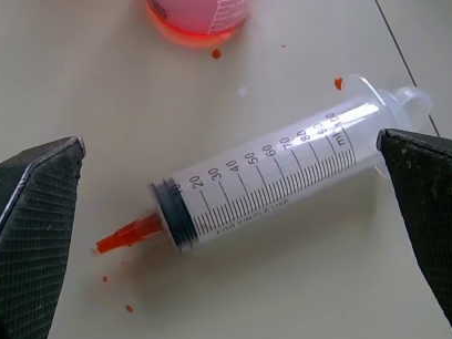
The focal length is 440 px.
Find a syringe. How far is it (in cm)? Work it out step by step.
Pixel: (269, 173)
Edges: (245, 144), (281, 208)
Size in the image = √((281 − 245)² + (208 − 144)²) = 73 px
Real size ≈ 3.7 cm
Depth = focal length × real size / size in the image = 440 × 3.7 / 73 = 22.3 cm
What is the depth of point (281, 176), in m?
0.216
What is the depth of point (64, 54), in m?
0.254
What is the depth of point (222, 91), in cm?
25.7
